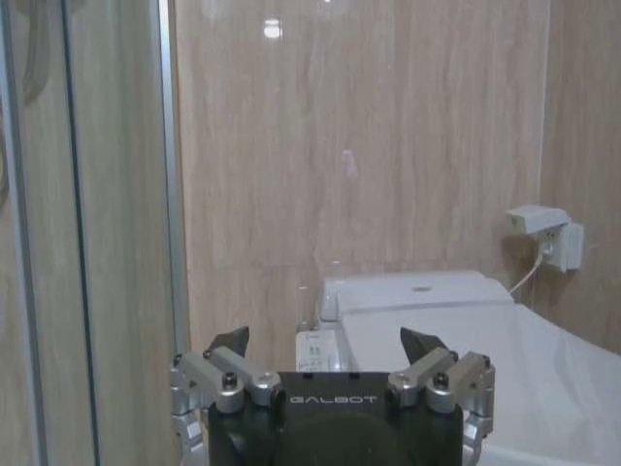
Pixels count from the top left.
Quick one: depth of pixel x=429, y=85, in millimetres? Approximately 915 mm.
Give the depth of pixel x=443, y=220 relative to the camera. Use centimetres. Approximately 95.4 cm.
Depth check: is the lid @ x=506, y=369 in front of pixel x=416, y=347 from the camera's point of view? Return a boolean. False
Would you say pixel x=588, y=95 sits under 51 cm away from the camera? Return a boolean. False
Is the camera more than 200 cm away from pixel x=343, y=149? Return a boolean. False
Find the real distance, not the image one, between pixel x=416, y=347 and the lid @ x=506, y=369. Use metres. Approximately 0.415 m.
